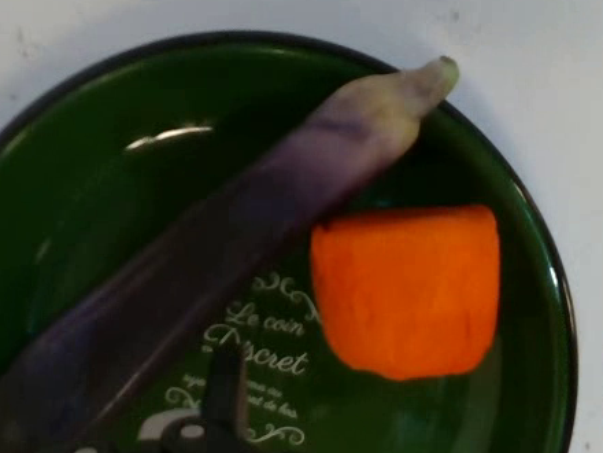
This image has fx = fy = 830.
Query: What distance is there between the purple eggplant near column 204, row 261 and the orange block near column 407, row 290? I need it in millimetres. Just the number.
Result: 65
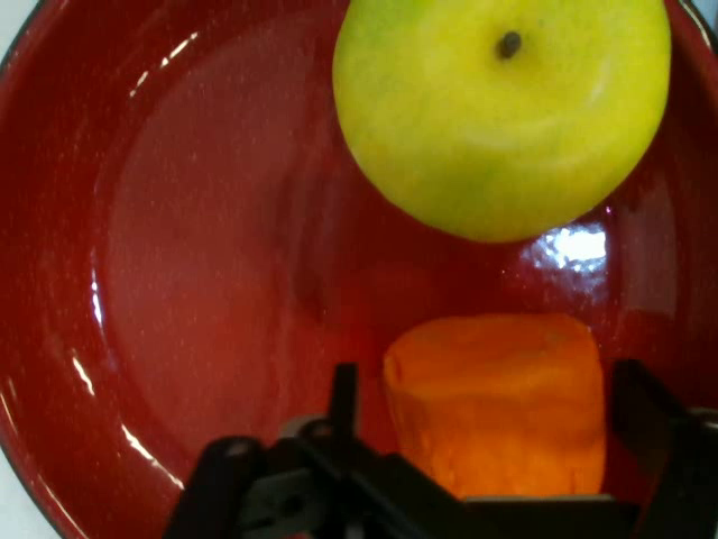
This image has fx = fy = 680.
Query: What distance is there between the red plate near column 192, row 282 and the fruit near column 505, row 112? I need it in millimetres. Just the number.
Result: 128
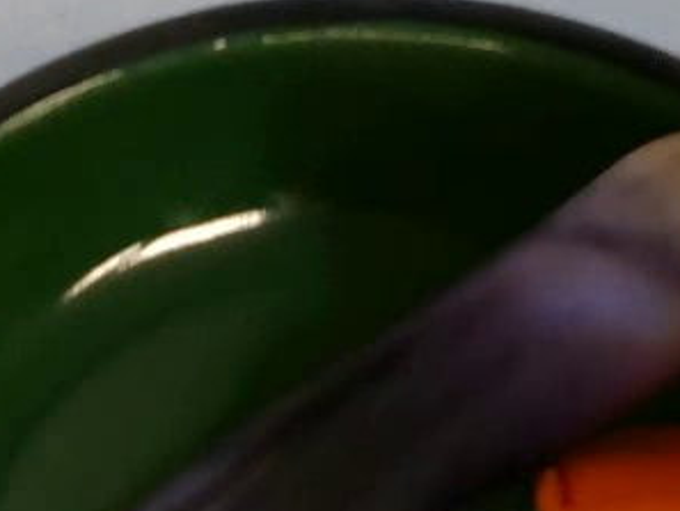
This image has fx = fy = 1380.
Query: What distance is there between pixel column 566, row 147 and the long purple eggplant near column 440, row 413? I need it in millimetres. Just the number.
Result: 55
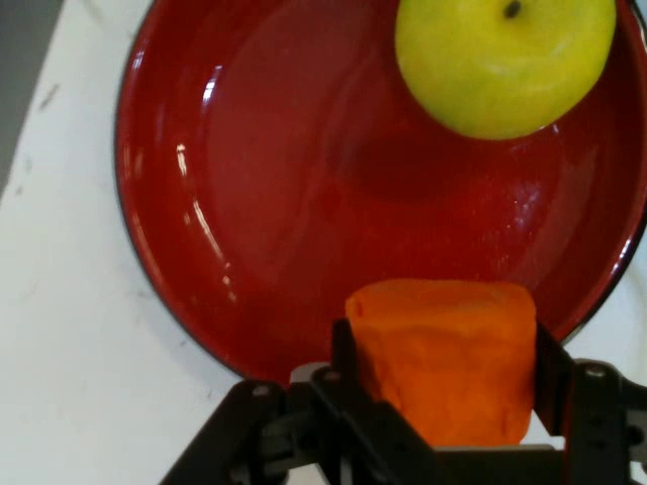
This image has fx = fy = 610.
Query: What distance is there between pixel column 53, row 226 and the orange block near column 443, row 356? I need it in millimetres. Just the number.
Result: 269
